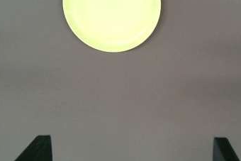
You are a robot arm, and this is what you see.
The horizontal and vertical correction to target the yellow plate at [113, 2] is 64 mm left and 97 mm up.
The approach-axis offset between the TCP and the yellow plate at [113, 2] is 381 mm.
